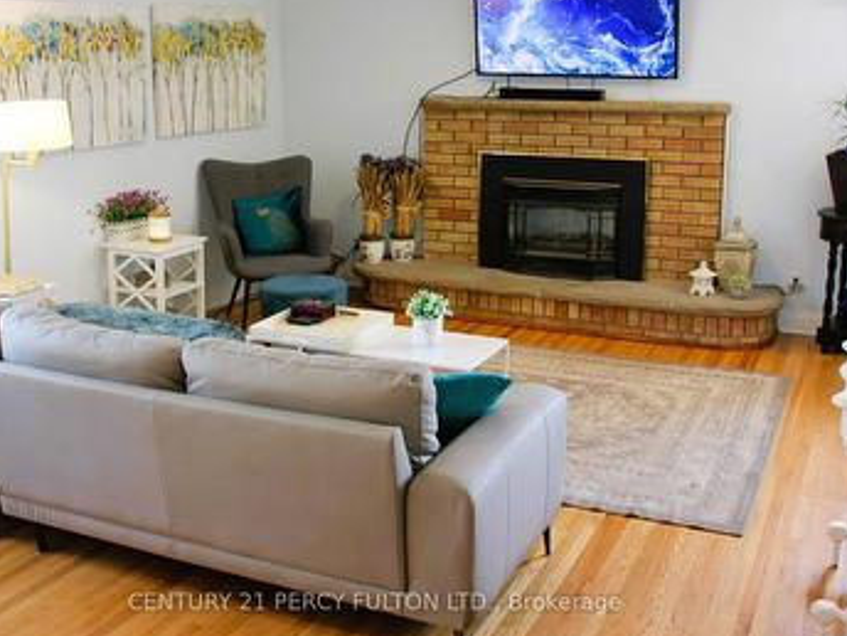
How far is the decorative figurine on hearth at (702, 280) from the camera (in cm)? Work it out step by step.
Edges: (702, 259), (702, 297)
Actual span ≈ 21.1 cm
Apparent span = 297 - 259 = 38 px
Focal length ≈ 1060 px
Distance = focal length * actual span / apparent span = 1060 * 21.1 / 38 = 588.6 cm
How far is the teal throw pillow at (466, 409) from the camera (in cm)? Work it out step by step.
Edges: (433, 382), (512, 382)
Actual span ≈ 23.0 cm
Apparent span = 512 - 433 = 79 px
Distance = focal length * actual span / apparent span = 1060 * 23.0 / 79 = 308.6 cm
